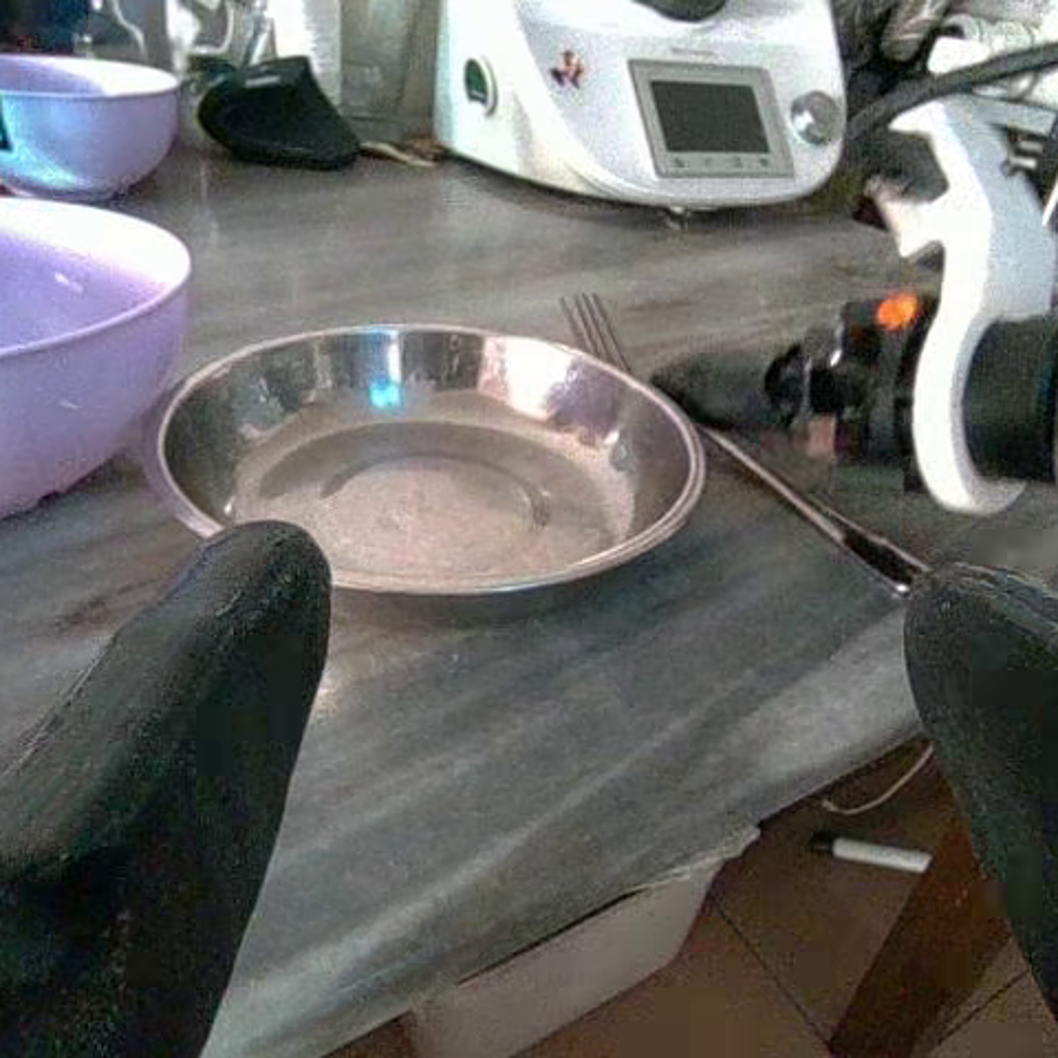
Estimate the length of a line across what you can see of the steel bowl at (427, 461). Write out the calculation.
Real span ≈ 15.6 cm
Edge pixels: (146, 461), (704, 461)
Span in the image = 704 − 146 = 558 px
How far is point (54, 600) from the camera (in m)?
0.228
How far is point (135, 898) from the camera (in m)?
0.060
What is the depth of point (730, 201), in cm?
60.3
